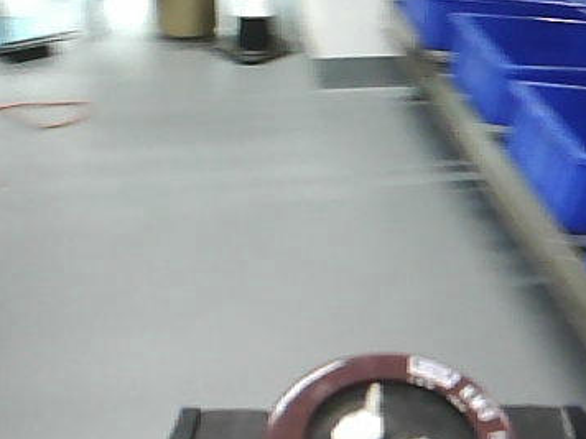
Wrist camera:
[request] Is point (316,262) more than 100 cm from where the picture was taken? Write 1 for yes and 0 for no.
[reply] 1
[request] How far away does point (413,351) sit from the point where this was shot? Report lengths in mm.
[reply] Roughly 1670 mm.
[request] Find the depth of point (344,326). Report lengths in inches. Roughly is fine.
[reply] Roughly 68 in.
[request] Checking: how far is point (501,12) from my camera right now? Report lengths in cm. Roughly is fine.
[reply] Roughly 212 cm.
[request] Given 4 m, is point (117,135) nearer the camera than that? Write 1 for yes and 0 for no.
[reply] 1
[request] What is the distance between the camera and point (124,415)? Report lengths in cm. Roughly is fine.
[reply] Roughly 154 cm.
